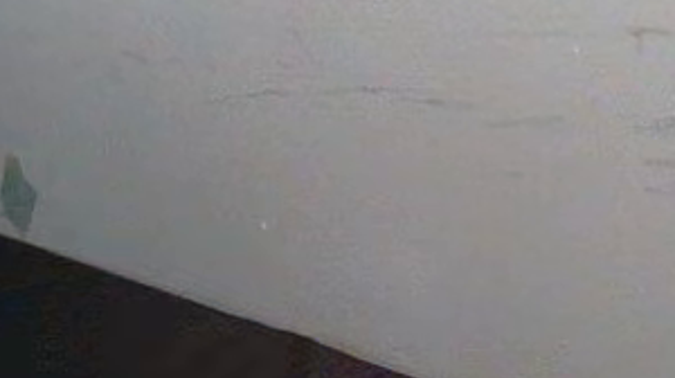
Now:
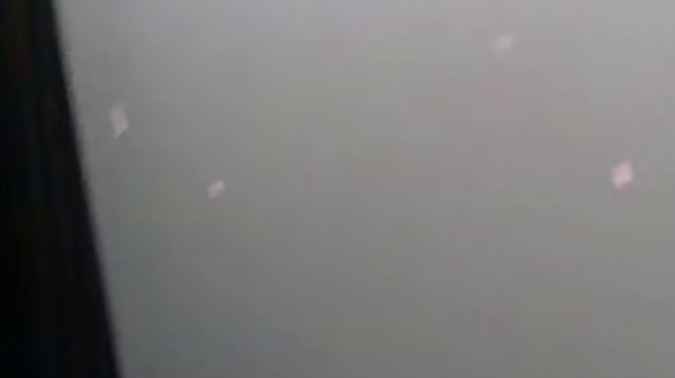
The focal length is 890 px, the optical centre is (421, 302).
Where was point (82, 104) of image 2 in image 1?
out of view
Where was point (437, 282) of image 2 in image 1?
out of view
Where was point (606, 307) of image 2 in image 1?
out of view
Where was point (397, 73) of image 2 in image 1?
out of view
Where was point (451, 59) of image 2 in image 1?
out of view
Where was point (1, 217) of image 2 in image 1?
out of view
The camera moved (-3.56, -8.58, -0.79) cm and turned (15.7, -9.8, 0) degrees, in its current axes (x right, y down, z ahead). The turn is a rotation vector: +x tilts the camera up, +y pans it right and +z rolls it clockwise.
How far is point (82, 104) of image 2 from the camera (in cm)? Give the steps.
Same point in image 1: out of view, so can't triangulate
Depth by eye ≈ 97.5 cm
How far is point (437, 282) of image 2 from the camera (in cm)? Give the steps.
Same point in image 1: out of view, so can't triangulate
Depth by eye ≈ 60.4 cm
